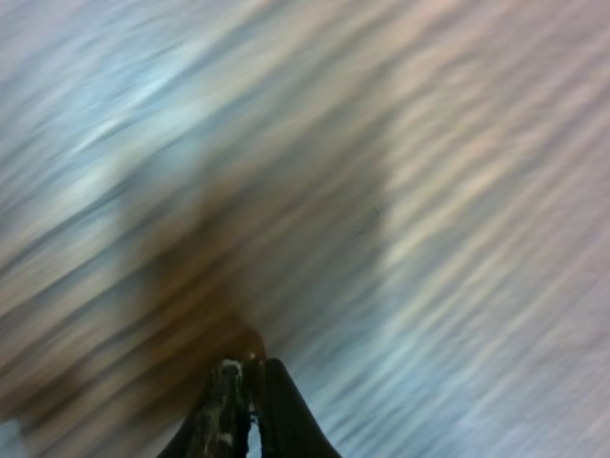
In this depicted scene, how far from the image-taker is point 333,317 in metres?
0.10

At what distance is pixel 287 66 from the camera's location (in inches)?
3.65

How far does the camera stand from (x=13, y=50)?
79 millimetres

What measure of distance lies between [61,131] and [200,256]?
40mm

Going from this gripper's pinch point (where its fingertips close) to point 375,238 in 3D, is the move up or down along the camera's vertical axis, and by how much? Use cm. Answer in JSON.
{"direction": "up", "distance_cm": 3.2}

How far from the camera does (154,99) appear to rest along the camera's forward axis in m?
0.09

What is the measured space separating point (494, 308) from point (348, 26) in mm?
78

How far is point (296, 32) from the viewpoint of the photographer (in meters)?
0.09

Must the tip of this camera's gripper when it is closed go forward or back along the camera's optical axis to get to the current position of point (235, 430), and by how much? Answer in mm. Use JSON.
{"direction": "back", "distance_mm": 33}

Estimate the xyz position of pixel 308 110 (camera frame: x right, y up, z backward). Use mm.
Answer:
(0, 27, -95)

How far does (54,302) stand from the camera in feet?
0.28

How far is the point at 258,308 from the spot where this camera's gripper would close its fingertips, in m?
0.02

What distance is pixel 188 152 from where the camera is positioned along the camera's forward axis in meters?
0.09

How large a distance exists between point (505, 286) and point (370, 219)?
4.0cm

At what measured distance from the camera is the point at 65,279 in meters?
0.09

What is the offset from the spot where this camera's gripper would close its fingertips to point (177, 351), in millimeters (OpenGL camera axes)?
(-19, 6, 1)

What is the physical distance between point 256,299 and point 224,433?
0.04 m

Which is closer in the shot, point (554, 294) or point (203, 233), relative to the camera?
point (203, 233)

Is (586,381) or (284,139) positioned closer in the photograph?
(284,139)

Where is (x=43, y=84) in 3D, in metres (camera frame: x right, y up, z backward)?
(-0.055, 0.031, -0.081)

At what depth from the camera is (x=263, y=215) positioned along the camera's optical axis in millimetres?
95

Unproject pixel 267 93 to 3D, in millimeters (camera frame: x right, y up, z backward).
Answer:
(-9, 30, -92)

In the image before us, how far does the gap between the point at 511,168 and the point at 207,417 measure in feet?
0.30

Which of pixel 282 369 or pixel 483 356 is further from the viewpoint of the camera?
pixel 483 356
